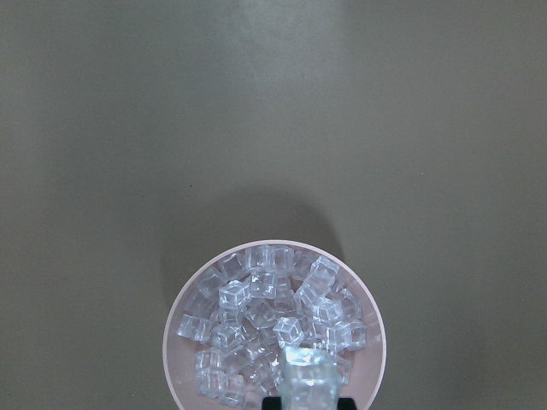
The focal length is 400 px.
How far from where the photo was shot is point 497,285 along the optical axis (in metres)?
0.45

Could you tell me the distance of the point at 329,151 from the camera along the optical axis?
0.44 meters

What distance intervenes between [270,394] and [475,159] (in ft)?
1.10

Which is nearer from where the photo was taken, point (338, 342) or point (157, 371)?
point (338, 342)

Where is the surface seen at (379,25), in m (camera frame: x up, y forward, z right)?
(0.195, 0.432, 0.115)

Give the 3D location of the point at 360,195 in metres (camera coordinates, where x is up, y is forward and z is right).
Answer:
(0.010, 0.439, 0.095)

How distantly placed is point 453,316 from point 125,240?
378mm

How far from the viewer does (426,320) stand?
0.45 m

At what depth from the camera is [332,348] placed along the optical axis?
1.238ft

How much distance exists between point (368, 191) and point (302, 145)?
9.0 cm

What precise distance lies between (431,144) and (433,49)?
0.10 metres

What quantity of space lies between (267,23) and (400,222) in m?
0.26

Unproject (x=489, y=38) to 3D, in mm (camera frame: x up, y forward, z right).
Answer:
(183, 435, 237)

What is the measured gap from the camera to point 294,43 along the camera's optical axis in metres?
0.43

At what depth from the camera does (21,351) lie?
17.30 inches

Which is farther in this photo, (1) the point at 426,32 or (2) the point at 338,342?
(1) the point at 426,32

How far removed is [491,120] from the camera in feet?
1.44

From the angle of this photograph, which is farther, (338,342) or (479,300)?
(479,300)

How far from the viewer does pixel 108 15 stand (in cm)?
42.5

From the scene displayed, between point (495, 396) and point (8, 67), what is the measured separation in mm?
655

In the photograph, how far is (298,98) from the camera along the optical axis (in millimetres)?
433
